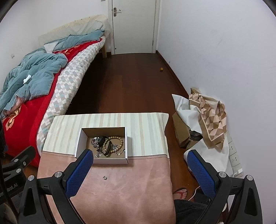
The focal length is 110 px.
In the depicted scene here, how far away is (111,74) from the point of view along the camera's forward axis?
1609 millimetres

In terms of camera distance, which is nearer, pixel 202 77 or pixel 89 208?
pixel 89 208

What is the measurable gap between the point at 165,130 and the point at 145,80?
81.4 centimetres

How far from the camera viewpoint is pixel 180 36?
111.4cm

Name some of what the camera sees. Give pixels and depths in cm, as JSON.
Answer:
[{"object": "open cardboard box", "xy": [102, 160], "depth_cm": 34.2}, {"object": "dark wood floor", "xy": [133, 81], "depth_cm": 149.4}, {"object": "striped cloth", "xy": [141, 125], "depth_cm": 49.7}]

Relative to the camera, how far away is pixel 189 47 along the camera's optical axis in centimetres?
98.7

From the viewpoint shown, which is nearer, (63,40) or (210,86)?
(210,86)

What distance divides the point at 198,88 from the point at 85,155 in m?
1.142

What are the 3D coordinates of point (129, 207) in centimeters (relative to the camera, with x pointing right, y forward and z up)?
(-3.1, 27.6, -32.0)

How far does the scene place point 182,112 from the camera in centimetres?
83.7

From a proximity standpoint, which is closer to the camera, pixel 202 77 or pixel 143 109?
pixel 202 77

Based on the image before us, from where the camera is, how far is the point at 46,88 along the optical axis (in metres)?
0.565

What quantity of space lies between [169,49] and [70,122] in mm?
1709

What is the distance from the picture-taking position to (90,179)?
334 mm

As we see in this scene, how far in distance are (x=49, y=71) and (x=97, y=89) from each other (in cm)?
76.5

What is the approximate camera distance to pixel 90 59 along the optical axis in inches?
42.83

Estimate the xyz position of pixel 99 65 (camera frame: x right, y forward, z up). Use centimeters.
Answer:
(-69.6, 185.2, 86.3)

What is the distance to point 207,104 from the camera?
79.2 centimetres
